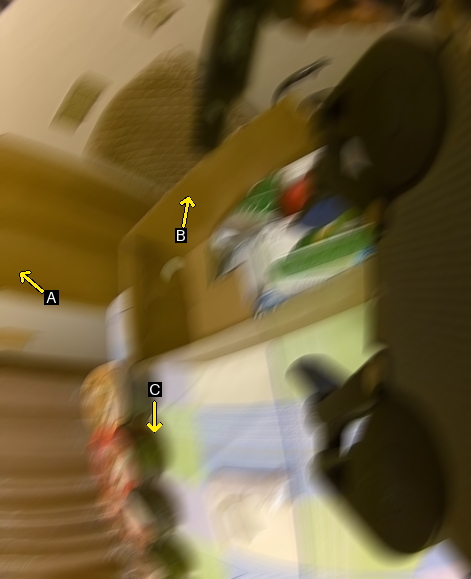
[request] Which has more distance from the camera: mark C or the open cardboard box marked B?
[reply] I think mark C.
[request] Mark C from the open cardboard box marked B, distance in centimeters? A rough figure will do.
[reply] Best guess: 44 centimeters.
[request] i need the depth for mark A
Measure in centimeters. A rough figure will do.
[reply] Roughly 51 centimeters from the viewpoint.
